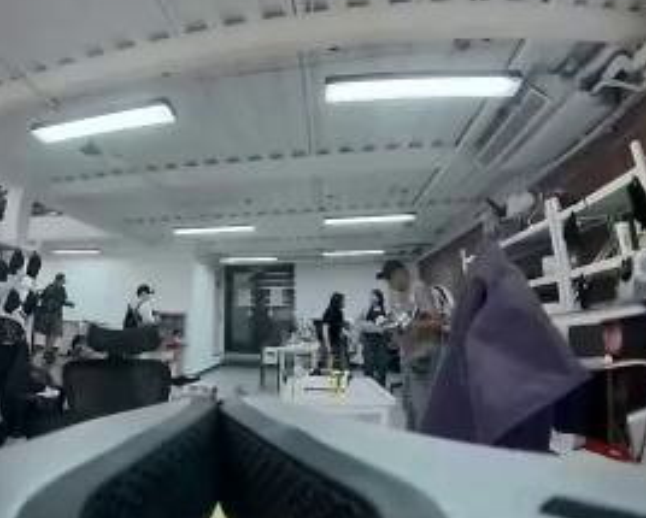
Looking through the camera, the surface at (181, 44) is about 187 cm away.
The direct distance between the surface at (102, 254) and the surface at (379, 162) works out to 411 cm.
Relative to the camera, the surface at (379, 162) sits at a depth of 388 cm.
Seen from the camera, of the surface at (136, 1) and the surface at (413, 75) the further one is the surface at (413, 75).
